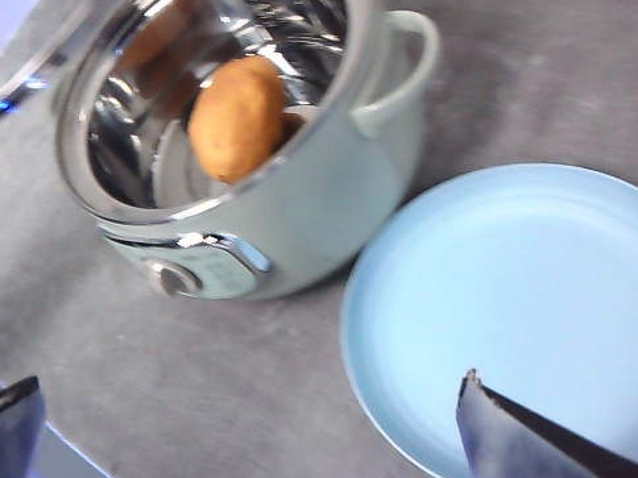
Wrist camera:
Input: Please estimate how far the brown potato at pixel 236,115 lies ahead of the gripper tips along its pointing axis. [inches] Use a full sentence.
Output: The forward distance from the fingertips along the approach axis to the brown potato at pixel 236,115 is 11.8 inches.
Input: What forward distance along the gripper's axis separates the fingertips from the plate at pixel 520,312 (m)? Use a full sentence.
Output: For the fingertips to be even with the plate at pixel 520,312, the arm must advance 0.209 meters.
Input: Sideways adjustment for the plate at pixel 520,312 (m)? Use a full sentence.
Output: The off-center distance of the plate at pixel 520,312 from the gripper centerline is 0.160 meters to the right.
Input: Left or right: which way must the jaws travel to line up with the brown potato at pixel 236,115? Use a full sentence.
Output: To center on the brown potato at pixel 236,115, the arm must translate left.
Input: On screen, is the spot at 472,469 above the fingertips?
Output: No.
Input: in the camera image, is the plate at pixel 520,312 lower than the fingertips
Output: No.
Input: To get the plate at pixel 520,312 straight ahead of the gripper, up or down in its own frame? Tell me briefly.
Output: Move down.
